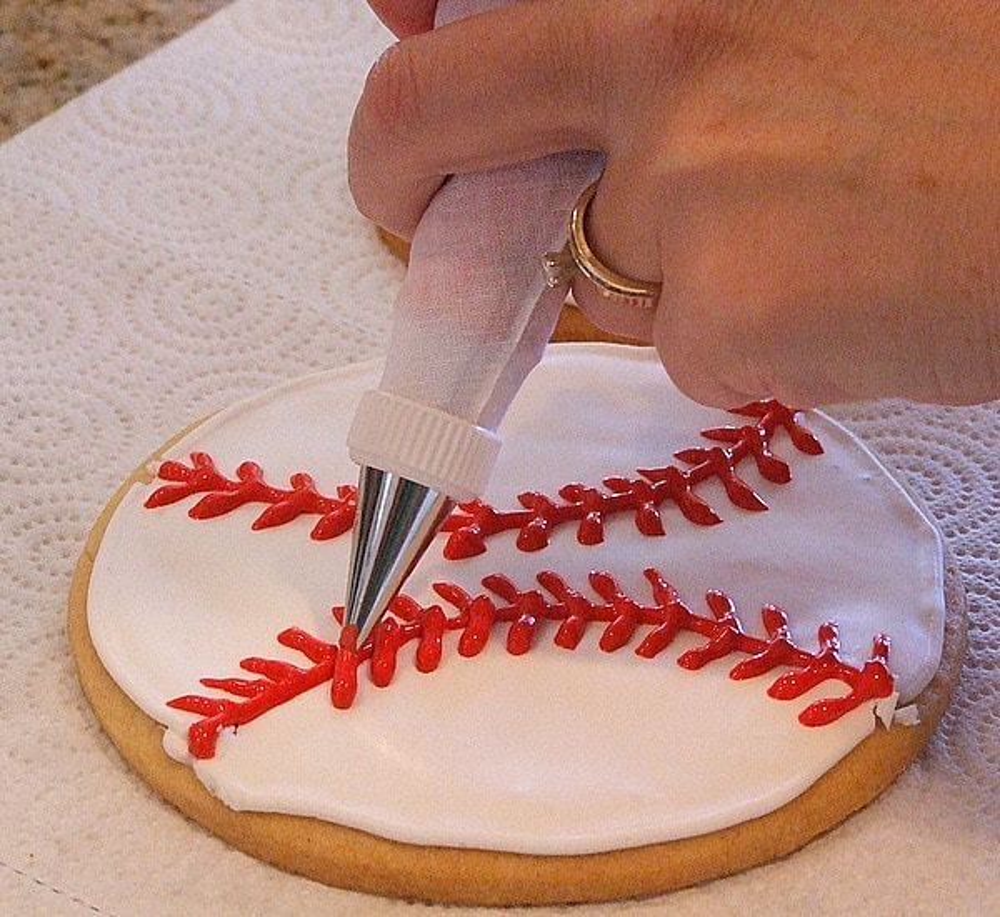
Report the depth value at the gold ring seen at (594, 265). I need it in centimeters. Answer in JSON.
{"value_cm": 33.2}
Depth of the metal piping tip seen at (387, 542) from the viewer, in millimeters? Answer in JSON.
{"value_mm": 354}
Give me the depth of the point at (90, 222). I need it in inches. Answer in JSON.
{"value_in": 19.6}
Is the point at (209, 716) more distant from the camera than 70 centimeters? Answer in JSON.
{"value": false}
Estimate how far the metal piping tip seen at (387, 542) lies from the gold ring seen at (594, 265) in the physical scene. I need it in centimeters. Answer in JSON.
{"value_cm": 5.8}
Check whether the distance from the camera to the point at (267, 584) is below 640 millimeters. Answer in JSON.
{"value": true}
